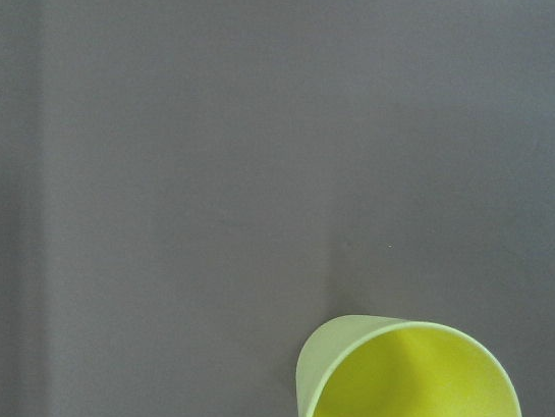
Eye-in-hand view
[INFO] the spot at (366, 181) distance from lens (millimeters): 244
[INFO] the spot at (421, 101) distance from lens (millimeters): 250
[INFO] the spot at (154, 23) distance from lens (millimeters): 237
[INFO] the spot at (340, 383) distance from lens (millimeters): 233
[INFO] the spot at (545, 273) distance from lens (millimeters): 252
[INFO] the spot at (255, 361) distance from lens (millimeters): 232
